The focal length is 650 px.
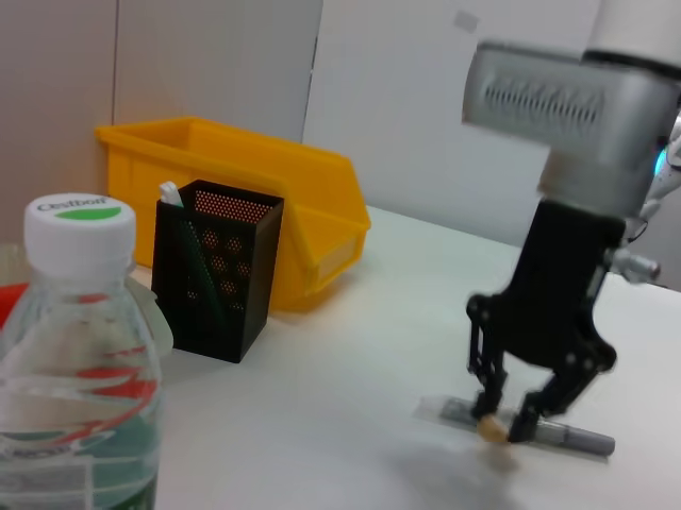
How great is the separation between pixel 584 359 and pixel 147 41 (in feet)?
1.49

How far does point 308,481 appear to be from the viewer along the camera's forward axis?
367mm

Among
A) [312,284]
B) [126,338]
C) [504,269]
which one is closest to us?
[126,338]

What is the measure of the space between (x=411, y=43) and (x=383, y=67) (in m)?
0.05

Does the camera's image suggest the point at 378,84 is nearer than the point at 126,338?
No

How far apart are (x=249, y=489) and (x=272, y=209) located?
0.19 m

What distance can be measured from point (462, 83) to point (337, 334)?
0.46m

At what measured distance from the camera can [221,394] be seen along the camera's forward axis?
0.43m

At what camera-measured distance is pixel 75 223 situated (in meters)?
0.19

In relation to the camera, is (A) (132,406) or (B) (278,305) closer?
(A) (132,406)

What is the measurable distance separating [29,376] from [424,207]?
771 mm

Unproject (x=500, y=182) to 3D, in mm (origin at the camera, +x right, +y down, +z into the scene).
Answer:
(227, -103, 883)

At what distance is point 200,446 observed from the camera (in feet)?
1.24

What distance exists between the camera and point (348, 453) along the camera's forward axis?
1.302 ft

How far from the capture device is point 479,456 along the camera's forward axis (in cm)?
41.7

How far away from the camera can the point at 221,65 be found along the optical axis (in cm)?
70.3

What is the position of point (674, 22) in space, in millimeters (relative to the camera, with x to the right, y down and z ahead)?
(145, -101, 279)

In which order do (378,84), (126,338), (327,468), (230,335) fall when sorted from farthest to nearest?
(378,84)
(230,335)
(327,468)
(126,338)

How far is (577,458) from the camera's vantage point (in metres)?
0.43

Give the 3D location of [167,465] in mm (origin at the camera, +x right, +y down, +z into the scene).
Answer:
(-92, 115, 360)

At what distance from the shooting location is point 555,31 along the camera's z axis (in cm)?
80.5

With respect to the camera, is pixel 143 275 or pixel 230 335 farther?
pixel 143 275

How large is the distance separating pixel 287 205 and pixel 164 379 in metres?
0.16
